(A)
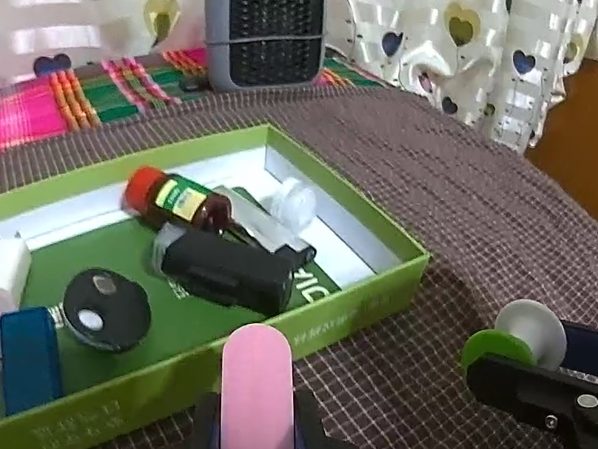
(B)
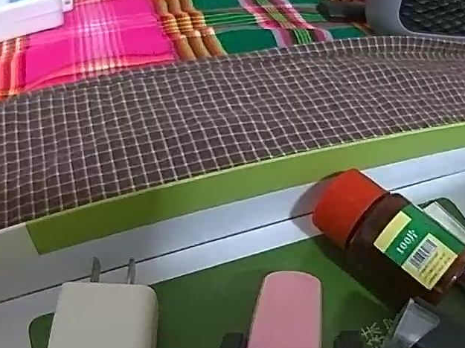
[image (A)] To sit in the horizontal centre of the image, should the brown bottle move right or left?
right
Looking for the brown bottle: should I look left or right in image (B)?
right
